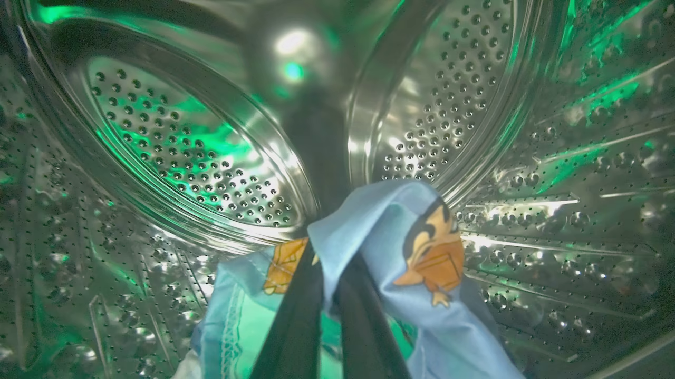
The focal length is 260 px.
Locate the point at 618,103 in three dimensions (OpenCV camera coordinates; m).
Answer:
(0.220, -0.062, 0.188)

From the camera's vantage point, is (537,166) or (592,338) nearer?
(592,338)

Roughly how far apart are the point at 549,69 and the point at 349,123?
0.197 meters

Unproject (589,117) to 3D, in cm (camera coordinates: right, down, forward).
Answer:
(21.6, -5.5, 20.9)

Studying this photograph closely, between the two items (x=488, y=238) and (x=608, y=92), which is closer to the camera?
(x=608, y=92)

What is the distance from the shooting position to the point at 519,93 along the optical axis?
0.854 ft

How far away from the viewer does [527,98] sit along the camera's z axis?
257 mm

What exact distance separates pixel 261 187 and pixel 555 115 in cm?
31.3

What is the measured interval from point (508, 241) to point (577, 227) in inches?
2.36

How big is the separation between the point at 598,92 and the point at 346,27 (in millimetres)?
217

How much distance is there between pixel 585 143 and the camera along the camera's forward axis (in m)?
0.211

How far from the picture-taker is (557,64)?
0.230 m

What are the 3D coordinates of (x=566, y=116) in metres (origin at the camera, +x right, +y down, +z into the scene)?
(0.211, -0.061, 0.228)

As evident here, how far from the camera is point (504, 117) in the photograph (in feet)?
0.903

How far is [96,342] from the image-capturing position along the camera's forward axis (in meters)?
0.192

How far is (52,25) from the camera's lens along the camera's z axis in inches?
7.70

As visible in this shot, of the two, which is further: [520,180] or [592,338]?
[520,180]

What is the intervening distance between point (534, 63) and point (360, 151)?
192 millimetres

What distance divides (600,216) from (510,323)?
112mm

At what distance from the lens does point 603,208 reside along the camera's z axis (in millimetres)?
190

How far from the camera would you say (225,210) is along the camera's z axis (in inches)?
12.74
